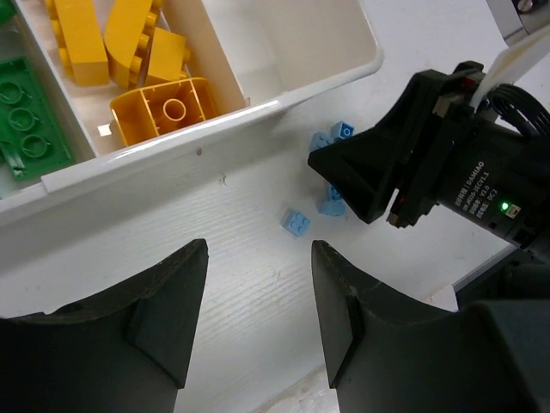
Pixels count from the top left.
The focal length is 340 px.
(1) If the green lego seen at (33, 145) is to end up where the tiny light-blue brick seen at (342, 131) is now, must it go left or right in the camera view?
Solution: Right.
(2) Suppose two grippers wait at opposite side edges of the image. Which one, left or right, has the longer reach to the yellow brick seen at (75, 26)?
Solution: Right.
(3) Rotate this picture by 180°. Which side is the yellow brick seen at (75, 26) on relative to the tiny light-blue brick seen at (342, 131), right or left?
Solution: Right.
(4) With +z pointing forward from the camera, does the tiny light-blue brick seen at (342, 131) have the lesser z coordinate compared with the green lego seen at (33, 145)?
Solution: No.
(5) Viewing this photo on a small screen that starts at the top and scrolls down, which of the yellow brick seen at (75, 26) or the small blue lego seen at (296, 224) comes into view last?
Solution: The small blue lego.
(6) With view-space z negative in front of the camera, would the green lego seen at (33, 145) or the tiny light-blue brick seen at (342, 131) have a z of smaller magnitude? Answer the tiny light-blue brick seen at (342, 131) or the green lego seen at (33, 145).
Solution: The green lego.
